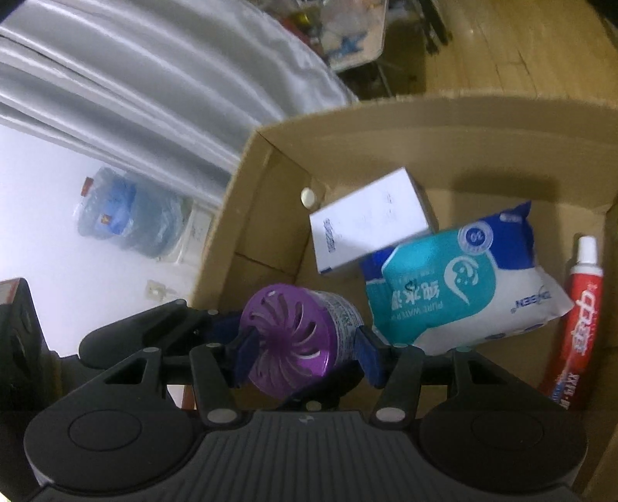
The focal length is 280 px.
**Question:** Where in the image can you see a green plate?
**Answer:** green plate not found

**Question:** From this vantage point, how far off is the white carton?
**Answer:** approx. 8.6 in

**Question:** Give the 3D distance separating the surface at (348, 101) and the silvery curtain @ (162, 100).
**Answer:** approx. 16.1 in

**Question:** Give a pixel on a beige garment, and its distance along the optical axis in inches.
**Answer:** can't see any beige garment

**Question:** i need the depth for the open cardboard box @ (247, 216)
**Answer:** approx. 9.5 in

